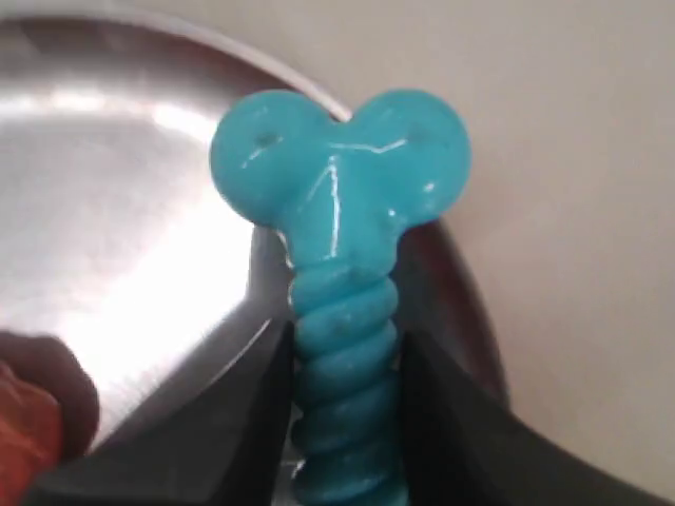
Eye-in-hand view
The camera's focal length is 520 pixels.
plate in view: Yes.
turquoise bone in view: Yes.
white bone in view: No.
